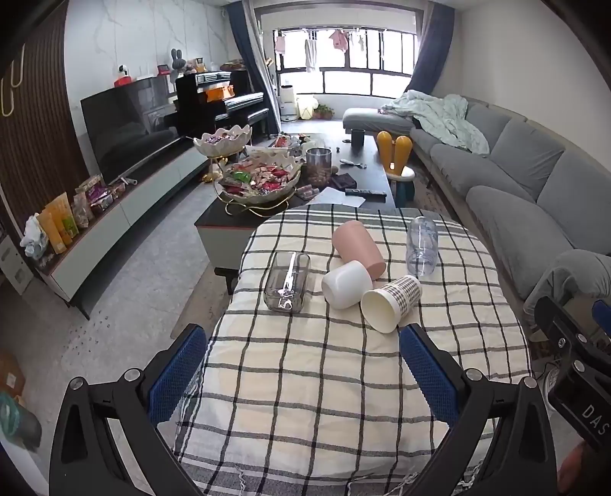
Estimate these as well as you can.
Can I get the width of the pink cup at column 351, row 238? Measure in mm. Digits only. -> 65
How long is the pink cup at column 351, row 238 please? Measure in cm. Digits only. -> 11.8
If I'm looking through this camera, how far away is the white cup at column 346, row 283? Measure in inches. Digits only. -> 13.9
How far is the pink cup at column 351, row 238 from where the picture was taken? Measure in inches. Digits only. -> 16.6
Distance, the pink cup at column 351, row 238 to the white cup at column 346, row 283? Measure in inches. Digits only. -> 4.0
